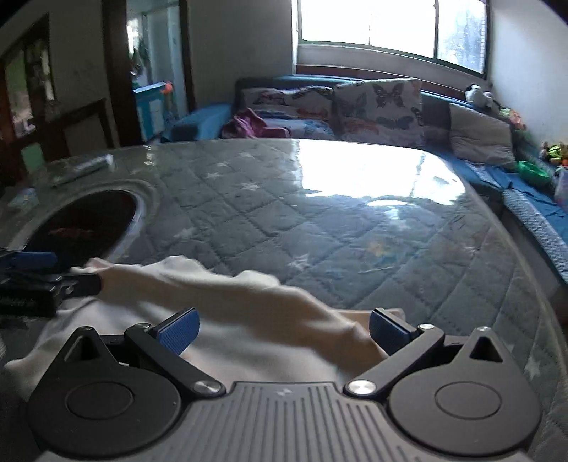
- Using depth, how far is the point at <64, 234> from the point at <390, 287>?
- They're about 40.7 centimetres apart.
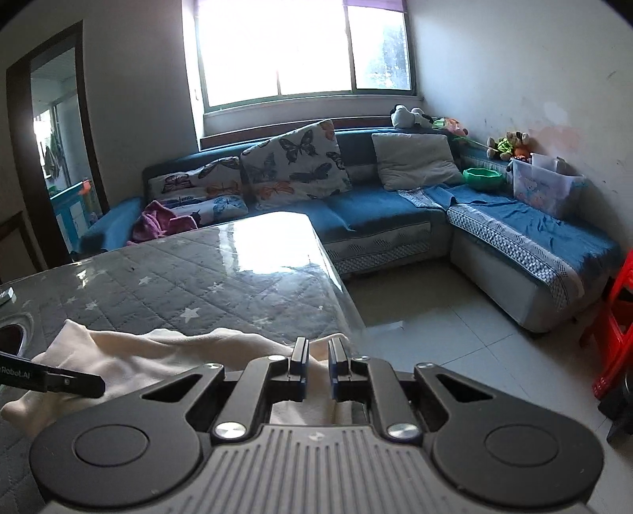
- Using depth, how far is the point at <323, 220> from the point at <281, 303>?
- They're about 115.5 centimetres apart.
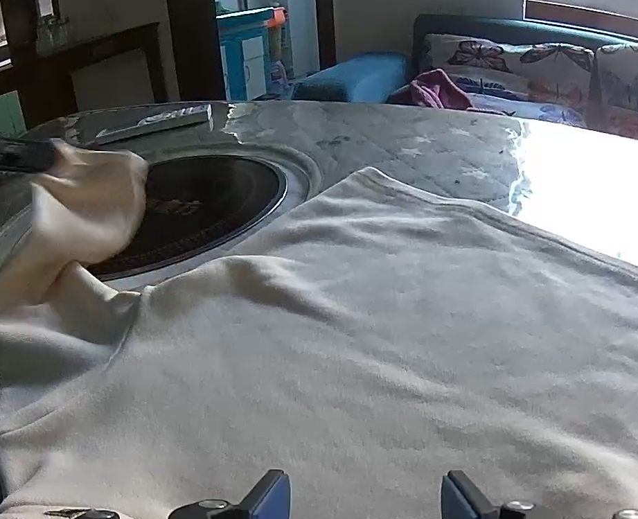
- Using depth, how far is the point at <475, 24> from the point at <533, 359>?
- They're about 183.9 centimetres apart.
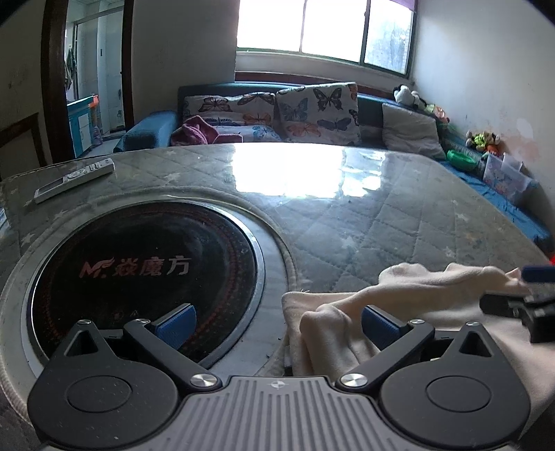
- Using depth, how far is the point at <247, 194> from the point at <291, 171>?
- They're about 10.5 centimetres apart.
